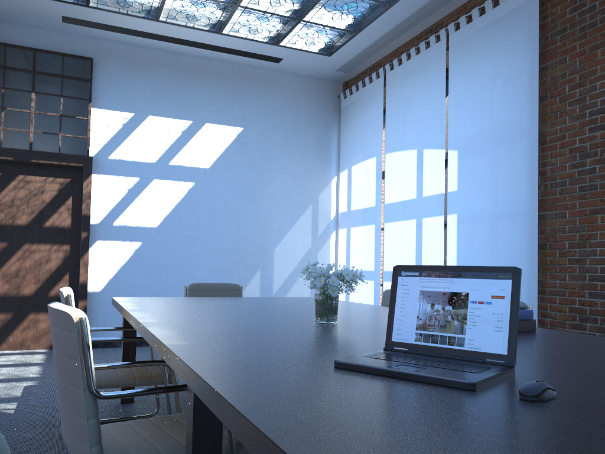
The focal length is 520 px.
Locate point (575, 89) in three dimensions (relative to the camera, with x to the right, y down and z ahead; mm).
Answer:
(2270, -1315, 4348)

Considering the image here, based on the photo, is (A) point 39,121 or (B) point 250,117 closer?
(A) point 39,121

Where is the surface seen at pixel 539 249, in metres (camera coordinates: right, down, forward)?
(2.10, 0.02, 4.63)

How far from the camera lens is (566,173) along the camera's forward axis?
173 inches

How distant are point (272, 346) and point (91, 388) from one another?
23.8 inches

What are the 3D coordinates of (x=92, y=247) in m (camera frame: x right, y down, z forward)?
(-2.69, -0.01, 6.70)

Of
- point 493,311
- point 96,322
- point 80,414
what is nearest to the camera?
point 493,311

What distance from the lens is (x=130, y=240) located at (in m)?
6.88

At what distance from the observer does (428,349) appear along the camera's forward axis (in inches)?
59.8

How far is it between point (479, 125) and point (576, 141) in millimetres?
1124

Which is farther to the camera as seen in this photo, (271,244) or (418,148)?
(271,244)

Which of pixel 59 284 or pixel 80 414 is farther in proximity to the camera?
pixel 59 284

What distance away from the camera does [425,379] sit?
4.03 ft

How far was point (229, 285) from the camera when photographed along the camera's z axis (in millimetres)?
4871

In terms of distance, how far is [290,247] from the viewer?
779cm

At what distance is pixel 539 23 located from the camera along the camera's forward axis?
4718mm

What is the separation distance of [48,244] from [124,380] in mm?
4111

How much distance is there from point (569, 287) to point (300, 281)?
4.16m

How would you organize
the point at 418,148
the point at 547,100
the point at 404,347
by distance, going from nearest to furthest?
the point at 404,347
the point at 547,100
the point at 418,148

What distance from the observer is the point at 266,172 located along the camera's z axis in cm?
767

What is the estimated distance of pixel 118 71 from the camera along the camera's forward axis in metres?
6.88

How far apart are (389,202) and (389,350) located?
5300 mm

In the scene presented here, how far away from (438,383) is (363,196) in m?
6.26
